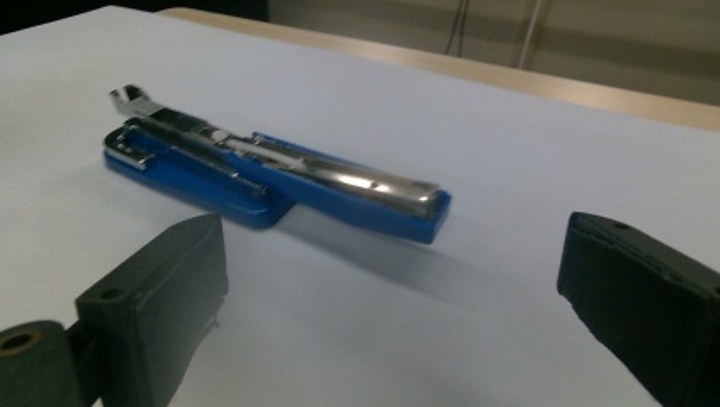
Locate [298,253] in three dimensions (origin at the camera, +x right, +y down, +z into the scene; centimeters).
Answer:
(-3.0, 2.5, 17.9)

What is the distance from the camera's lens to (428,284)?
0.166 meters

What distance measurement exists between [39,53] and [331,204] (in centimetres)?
40.6

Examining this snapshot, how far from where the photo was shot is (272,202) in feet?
0.627

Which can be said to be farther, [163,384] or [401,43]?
[401,43]

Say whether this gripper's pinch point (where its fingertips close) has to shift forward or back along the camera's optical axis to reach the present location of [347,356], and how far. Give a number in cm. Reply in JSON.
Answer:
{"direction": "forward", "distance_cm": 2.9}

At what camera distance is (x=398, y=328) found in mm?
150

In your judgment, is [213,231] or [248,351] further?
[248,351]

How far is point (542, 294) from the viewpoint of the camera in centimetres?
16.1

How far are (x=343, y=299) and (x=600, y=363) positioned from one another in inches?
4.02

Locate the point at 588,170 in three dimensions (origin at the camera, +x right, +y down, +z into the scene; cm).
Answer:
(14.1, -2.0, 22.7)

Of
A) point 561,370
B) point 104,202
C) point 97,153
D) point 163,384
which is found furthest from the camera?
point 97,153

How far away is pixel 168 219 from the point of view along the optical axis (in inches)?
7.75

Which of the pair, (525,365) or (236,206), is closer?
(525,365)

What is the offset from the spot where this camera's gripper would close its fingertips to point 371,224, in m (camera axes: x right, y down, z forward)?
(-0.004, 0.003, 0.049)

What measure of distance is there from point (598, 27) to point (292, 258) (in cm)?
139.2

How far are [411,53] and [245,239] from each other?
33.6 cm

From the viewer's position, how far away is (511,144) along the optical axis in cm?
24.8

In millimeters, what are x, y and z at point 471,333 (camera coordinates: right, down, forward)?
(45, 53, 148)

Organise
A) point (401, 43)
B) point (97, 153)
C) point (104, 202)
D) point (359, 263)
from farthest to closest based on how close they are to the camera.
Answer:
point (401, 43), point (97, 153), point (104, 202), point (359, 263)

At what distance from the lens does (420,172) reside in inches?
8.93

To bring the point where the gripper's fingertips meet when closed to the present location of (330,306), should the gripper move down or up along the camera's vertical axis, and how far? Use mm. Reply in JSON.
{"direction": "down", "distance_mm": 38}

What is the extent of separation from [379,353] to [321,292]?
37 mm

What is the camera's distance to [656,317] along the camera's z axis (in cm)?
6.7

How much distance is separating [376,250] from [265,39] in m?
0.315

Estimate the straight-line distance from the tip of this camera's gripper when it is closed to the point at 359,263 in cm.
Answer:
6.7

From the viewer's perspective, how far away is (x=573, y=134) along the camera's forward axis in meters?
0.257
